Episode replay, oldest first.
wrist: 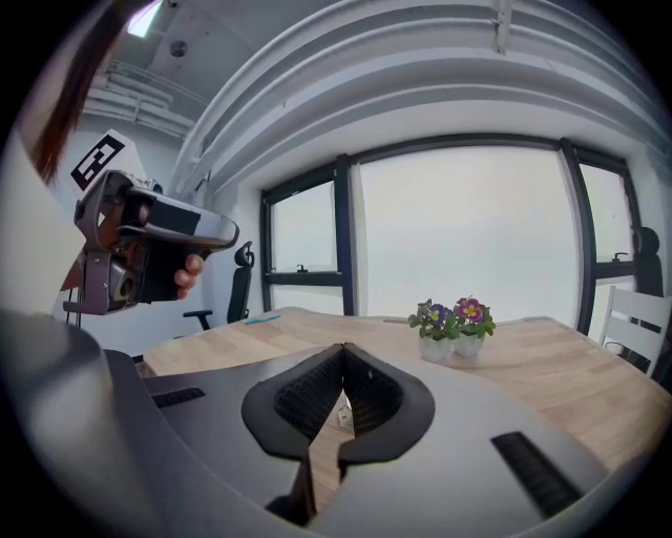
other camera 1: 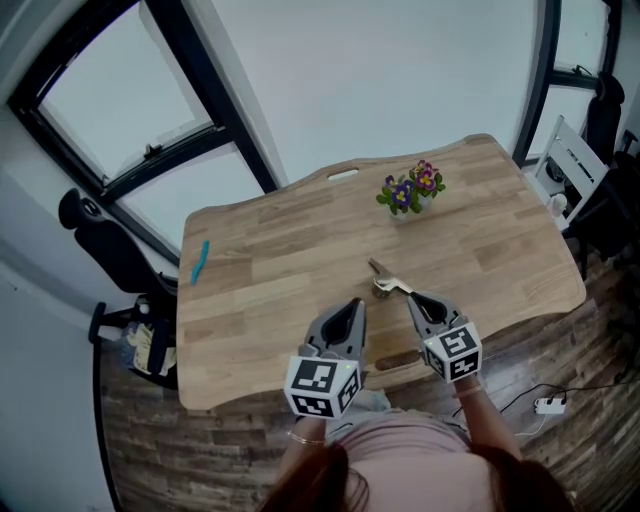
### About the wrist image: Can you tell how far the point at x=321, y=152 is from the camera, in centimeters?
98.9cm

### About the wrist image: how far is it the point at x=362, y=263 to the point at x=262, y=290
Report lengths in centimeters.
102.6cm

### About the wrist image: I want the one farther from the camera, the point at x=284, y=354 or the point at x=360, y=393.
the point at x=284, y=354

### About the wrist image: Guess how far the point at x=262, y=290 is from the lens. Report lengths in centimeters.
146.3cm

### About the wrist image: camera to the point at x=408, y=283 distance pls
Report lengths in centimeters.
97.4cm

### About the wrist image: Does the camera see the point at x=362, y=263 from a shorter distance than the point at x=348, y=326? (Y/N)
N

